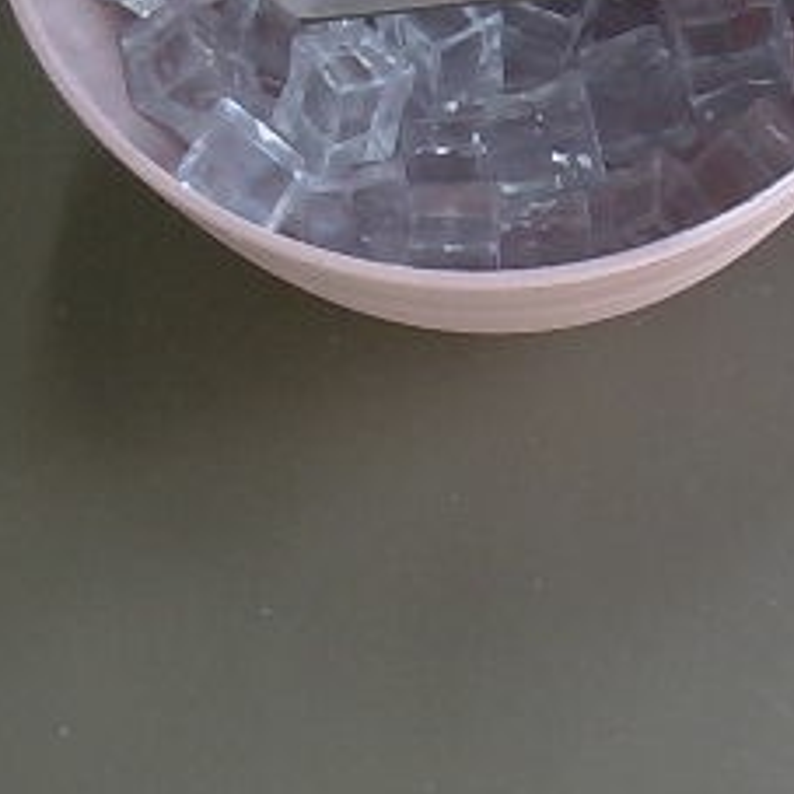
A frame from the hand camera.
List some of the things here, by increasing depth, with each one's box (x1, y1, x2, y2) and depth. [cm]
clear plastic cube: [178, 101, 301, 231], 33.8 cm
clear plastic cube: [591, 150, 714, 252], 33.8 cm
clear plastic cube: [119, 0, 266, 143], 34.0 cm
clear plastic cube: [287, 161, 409, 262], 34.0 cm
clear plastic cube: [406, 182, 504, 269], 34.1 cm
clear plastic cube: [500, 189, 598, 269], 34.1 cm
clear plastic cube: [577, 24, 696, 168], 34.3 cm
clear plastic cube: [483, 77, 602, 192], 34.3 cm
clear plastic cube: [273, 21, 413, 171], 34.3 cm
clear plastic cube: [381, 7, 504, 108], 34.3 cm

